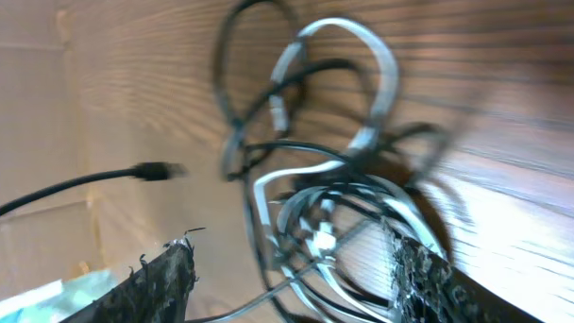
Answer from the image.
### Is pixel (563, 140) nearer than 30 cm to the camera or not?
Yep

### From the camera, how far is pixel (546, 244)? In centimetres, please.
12.8 cm

### How far is pixel (276, 33) away from pixel (399, 110)? In centimetres, please.
10.8 cm

### I need the actual distance from pixel (546, 244) to pixel (453, 244), not the on-screen one. In centimetres, please.
3.7 cm

### Let me know the depth of pixel (453, 244). In centimetres, please.
15.6 cm

### Which is at a greater distance from the camera, pixel (276, 33) or pixel (61, 83)?
Pixel (61, 83)

### What's the 3D distance pixel (238, 180) to pixel (563, 140)? In centimetres, please.
22.9 cm

